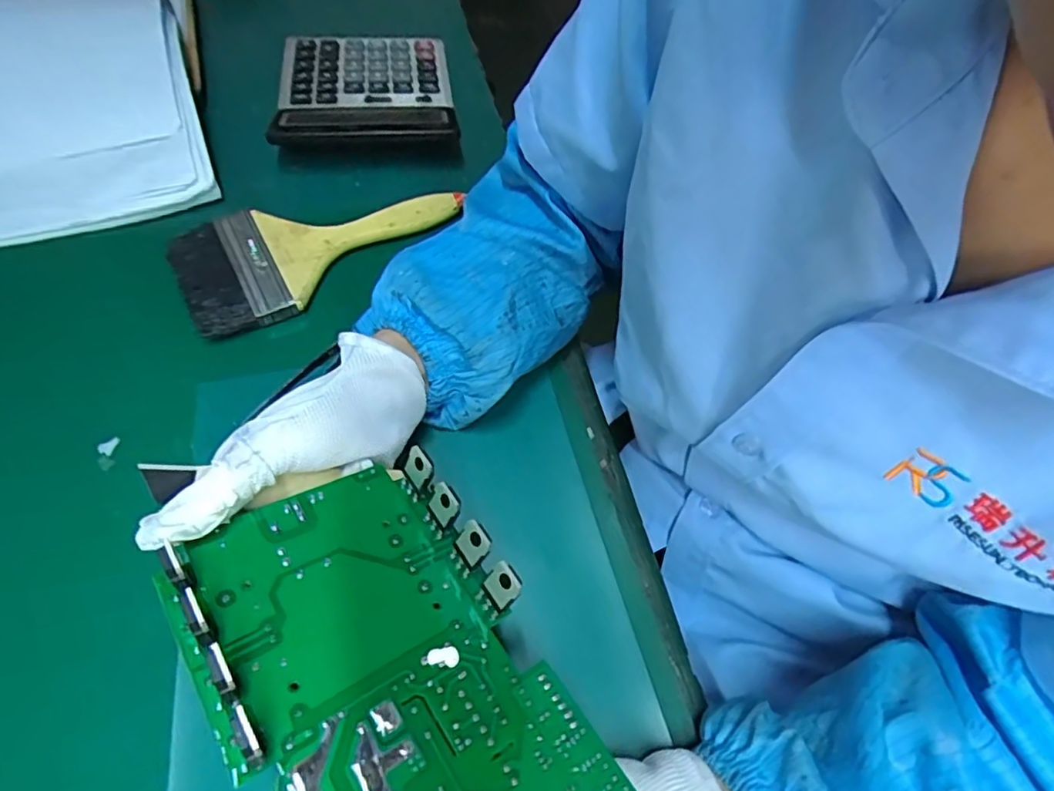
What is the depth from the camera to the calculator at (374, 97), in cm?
50.7
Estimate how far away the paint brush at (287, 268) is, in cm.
42.0
